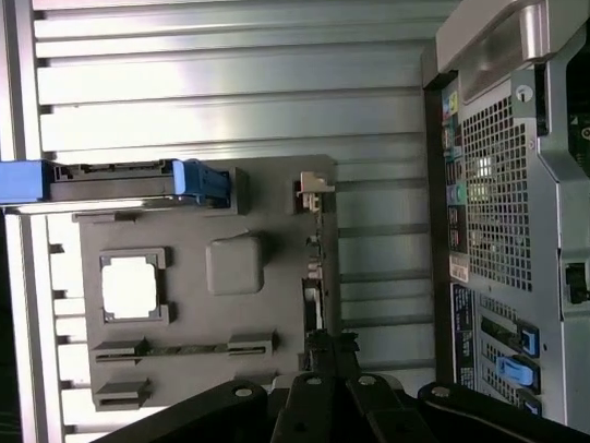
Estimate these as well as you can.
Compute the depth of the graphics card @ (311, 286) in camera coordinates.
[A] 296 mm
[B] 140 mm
A
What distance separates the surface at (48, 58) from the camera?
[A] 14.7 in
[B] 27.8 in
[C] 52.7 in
A
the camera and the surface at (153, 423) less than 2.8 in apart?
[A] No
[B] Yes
A
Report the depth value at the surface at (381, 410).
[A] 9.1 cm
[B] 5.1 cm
A
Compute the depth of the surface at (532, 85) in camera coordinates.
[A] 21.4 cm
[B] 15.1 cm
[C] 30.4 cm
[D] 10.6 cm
A
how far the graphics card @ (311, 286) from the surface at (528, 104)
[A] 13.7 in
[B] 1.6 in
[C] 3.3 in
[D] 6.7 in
D
